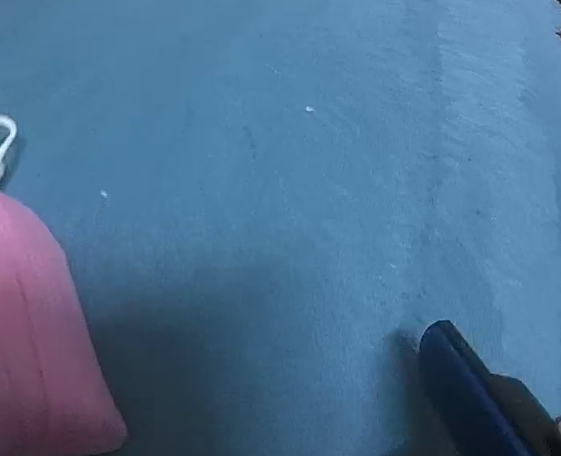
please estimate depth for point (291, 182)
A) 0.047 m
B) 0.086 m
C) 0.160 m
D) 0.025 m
C)
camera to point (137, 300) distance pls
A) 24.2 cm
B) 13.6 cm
B)
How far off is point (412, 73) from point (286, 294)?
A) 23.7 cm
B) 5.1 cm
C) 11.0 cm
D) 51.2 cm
C)
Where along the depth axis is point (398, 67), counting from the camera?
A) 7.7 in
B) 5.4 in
A)
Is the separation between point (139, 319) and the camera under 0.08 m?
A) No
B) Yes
A)
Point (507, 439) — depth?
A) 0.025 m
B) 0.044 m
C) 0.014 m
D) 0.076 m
D)
